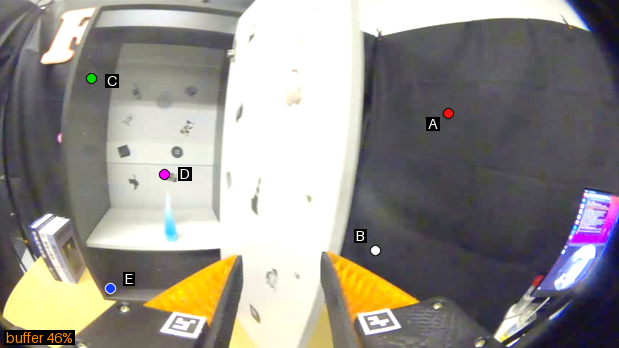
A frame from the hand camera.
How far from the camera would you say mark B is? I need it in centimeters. About 107.2cm
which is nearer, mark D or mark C Mark C
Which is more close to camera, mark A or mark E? Mark E
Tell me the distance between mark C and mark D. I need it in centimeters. About 41.1cm
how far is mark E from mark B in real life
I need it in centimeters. About 108.7cm
